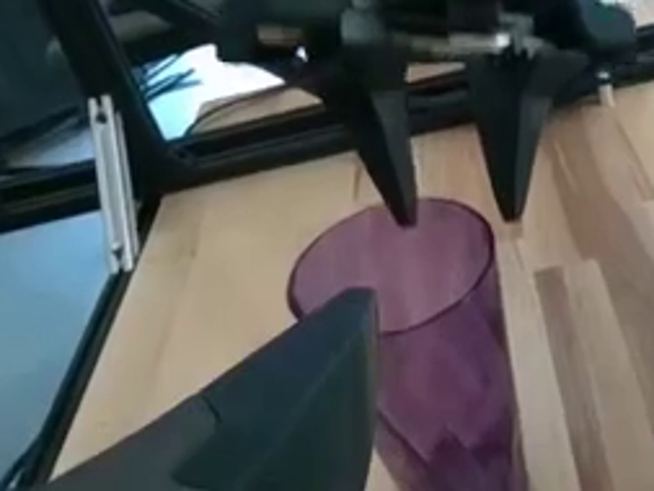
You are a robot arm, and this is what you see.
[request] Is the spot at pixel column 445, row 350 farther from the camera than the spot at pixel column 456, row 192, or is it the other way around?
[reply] The spot at pixel column 456, row 192 sits farther back.
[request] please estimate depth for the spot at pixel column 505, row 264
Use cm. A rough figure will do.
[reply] 60 cm, roughly.
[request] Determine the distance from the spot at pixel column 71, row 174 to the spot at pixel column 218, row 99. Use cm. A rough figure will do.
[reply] I get 18 cm.
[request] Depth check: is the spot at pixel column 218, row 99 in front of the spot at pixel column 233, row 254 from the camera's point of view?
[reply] No.
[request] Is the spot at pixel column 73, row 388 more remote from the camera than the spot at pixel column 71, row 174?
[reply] No.
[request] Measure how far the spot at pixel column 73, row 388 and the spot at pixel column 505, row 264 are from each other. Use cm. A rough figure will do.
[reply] 32 cm
